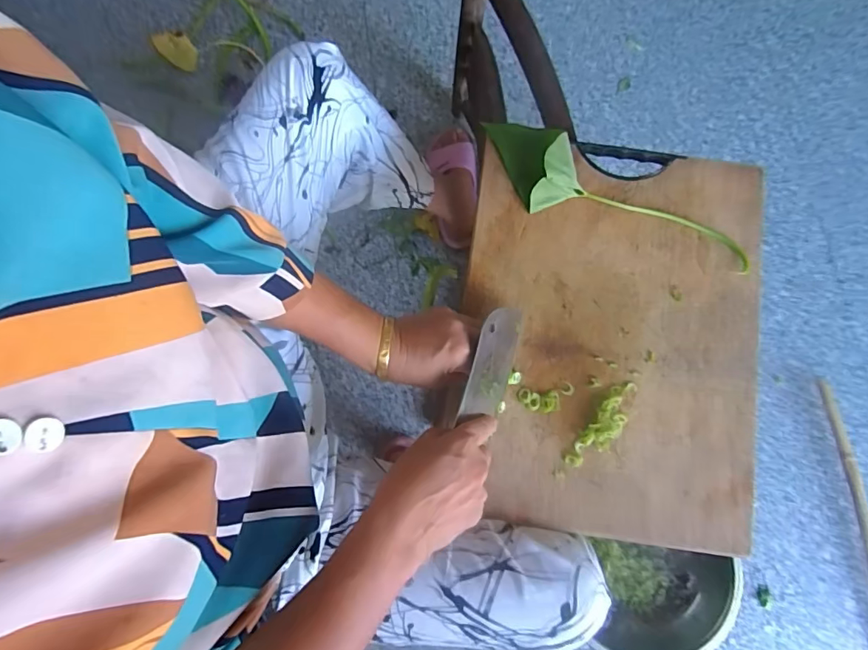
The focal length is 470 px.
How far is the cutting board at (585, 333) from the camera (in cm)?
47.8
